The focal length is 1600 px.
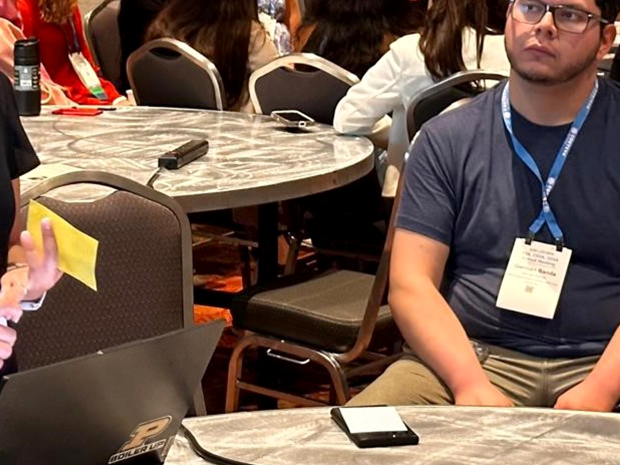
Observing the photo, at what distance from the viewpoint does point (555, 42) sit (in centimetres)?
342

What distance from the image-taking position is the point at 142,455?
2.17 m

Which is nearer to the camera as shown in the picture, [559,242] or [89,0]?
[559,242]

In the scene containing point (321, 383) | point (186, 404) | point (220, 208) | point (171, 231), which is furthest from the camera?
point (321, 383)

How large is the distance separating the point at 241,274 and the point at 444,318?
10.7 ft

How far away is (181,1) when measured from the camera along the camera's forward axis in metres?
6.12

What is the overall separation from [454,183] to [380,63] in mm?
1571

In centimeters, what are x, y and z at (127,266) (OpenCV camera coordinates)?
(-35, 7, 303)

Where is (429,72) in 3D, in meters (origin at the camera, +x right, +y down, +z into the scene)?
(0.36, -0.49, 4.93)

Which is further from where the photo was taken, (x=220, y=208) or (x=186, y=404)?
(x=220, y=208)

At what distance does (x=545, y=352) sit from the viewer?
131 inches

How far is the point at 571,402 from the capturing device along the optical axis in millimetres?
3127

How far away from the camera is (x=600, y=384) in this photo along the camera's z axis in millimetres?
3141

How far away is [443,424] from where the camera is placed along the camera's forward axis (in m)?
2.48

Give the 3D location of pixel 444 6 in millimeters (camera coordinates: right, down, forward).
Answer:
(416, -702, 5008)

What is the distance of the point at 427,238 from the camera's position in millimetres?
3406

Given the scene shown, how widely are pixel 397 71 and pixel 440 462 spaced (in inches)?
109

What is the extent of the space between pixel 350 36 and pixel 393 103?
88 cm

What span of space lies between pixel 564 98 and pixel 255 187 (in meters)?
0.96

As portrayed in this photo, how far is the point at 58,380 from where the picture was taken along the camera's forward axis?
186 cm

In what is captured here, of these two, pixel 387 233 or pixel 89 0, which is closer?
pixel 387 233

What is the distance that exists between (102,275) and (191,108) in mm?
2866

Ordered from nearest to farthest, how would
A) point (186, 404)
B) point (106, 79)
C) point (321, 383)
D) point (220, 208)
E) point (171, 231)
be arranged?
point (186, 404)
point (171, 231)
point (220, 208)
point (321, 383)
point (106, 79)
